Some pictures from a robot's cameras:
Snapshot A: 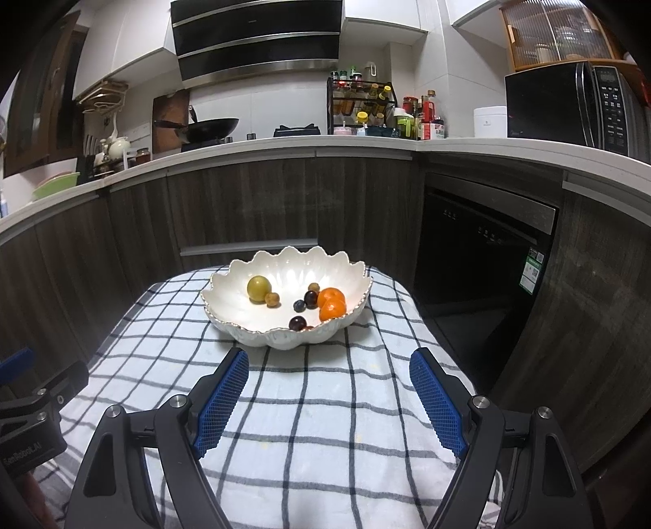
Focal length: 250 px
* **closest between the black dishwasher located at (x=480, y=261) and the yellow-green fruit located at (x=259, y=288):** the yellow-green fruit
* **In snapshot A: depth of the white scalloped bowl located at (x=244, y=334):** 29.9 cm
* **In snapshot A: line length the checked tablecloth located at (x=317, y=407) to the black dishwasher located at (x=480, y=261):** 53.4 cm
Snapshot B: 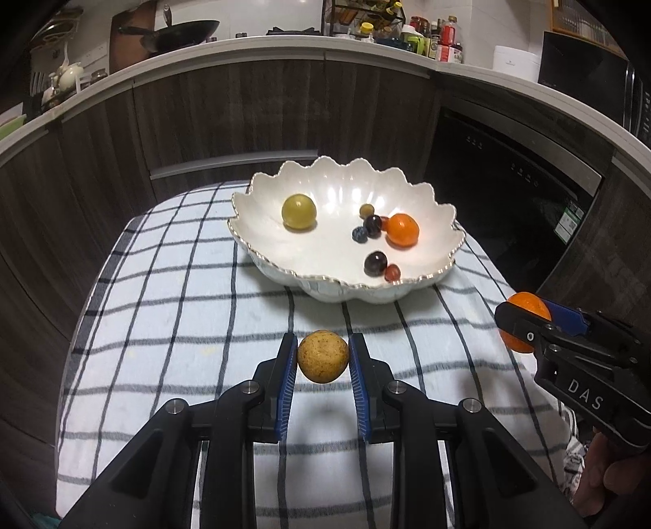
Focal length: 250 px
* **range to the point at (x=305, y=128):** 68.0 cm
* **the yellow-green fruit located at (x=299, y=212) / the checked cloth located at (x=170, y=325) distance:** 20.7 cm
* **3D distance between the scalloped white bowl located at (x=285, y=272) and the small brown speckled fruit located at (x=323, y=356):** 11.6 cm
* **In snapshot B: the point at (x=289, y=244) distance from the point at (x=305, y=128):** 55.4 cm
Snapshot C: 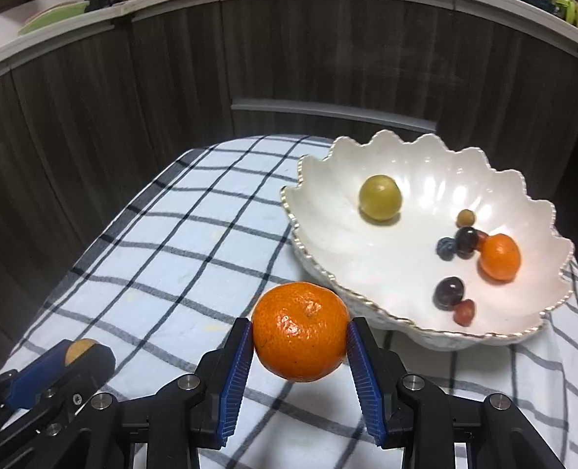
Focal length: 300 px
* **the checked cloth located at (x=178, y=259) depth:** 29.3 cm
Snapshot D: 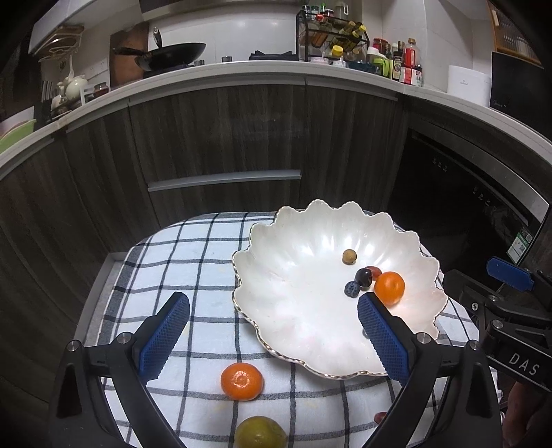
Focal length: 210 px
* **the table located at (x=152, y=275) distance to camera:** 30.4 cm
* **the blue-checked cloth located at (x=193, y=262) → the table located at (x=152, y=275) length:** 7.5 cm
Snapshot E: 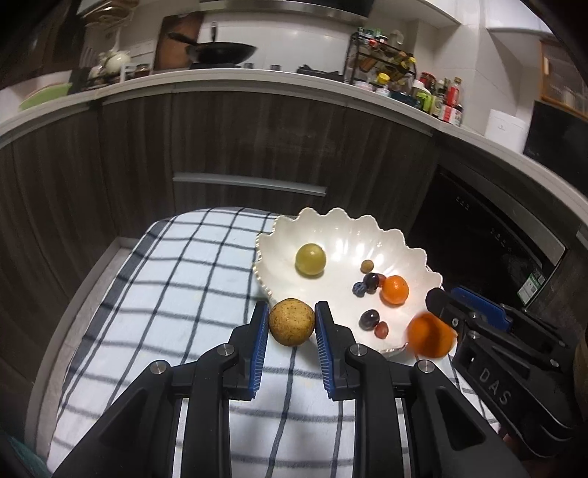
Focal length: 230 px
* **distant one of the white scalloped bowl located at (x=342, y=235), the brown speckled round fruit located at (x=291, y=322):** the white scalloped bowl
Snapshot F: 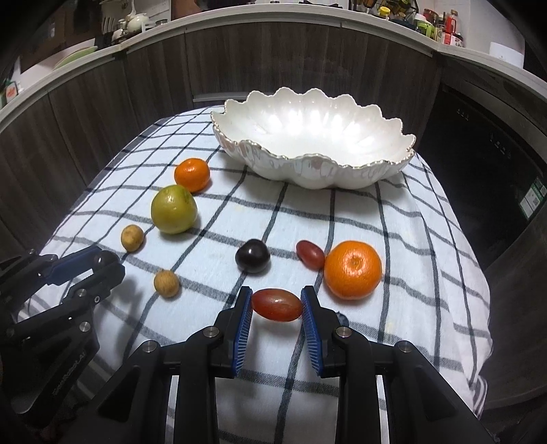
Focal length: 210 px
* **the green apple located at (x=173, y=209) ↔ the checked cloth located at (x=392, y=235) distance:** 21.8 cm
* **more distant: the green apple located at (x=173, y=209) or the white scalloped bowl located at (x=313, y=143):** the white scalloped bowl
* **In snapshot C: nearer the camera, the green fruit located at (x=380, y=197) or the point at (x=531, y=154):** the green fruit located at (x=380, y=197)
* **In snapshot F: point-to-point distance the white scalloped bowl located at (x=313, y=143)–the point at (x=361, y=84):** 55.2 cm
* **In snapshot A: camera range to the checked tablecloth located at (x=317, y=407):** 26.3 cm
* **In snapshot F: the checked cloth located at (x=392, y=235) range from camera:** 19.9 cm
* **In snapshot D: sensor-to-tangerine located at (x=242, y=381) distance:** 17.2 cm
